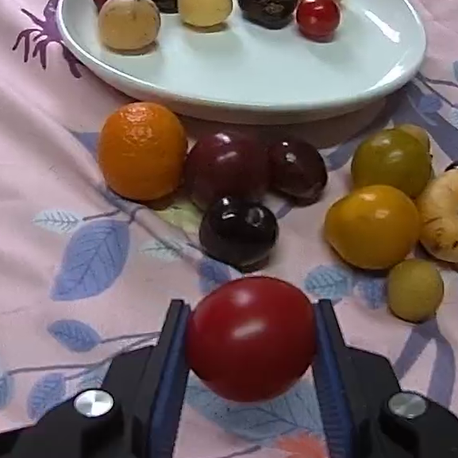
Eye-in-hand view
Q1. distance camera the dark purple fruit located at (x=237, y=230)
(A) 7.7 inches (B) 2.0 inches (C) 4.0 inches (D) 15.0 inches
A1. A

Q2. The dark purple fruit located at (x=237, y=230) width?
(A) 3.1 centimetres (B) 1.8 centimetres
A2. A

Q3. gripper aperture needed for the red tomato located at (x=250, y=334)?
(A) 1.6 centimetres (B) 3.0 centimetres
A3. B

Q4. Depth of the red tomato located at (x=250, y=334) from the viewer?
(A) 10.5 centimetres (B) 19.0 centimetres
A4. A

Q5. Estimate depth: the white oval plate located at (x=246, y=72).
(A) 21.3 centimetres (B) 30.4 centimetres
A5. B

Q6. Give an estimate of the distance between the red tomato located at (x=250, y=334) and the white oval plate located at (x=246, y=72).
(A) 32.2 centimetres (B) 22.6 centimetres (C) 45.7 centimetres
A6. B

